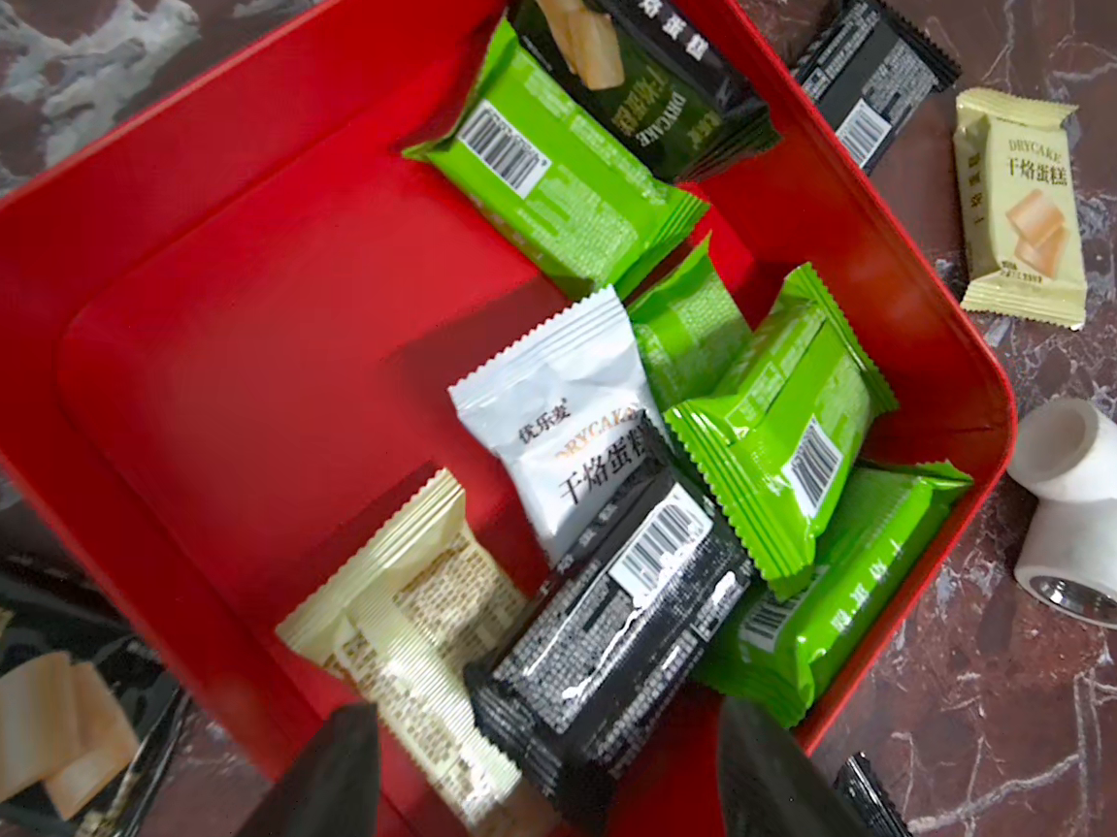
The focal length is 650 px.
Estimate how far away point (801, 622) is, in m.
0.16
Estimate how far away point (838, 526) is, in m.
0.18
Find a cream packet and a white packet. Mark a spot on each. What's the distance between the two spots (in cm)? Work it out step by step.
Cream packet: pixel (1010, 134), depth ≈ 25.2 cm
White packet: pixel (551, 404), depth ≈ 17.2 cm
Difference in the image plane ≈ 20.1 cm
Depth difference = 25.2 - 17.2 = 8.0 cm
Distance = √(difference in the image plane² + depth difference²) = √(20.1² + 8.0²) = 21.6 cm
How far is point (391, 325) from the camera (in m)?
0.18
